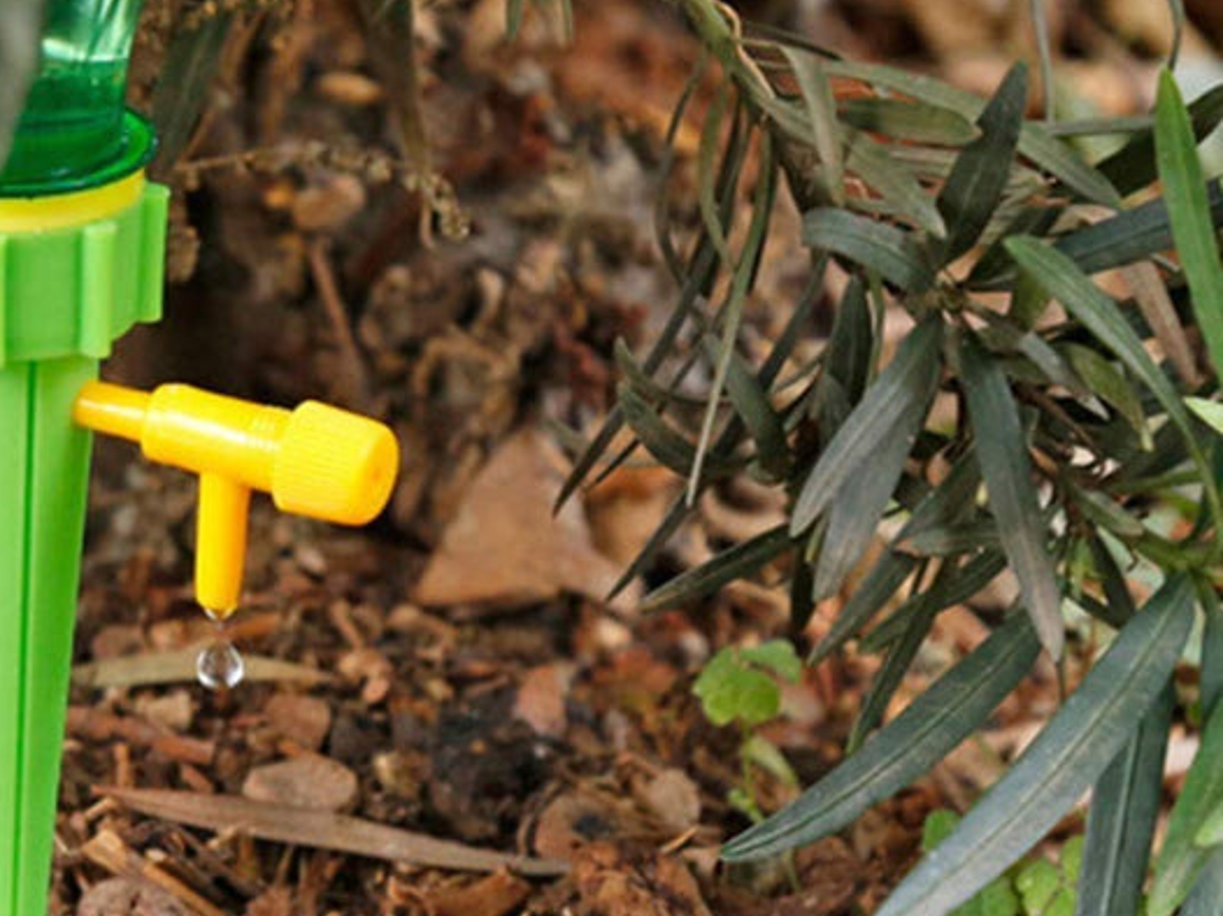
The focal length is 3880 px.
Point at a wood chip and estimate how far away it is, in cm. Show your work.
Pixel: (326, 831)
Endpoints: (108, 793), (559, 872)
Size in pixels = √((559 - 108)² + (872 - 793)²) = 458 px
True size ≈ 5.6 cm
Distance from the camera = focal length × true size / size in pixels = 3880 × 5.6 / 458 = 47.4 cm
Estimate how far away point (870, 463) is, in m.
0.394
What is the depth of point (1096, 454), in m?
0.404
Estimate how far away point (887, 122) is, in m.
0.422
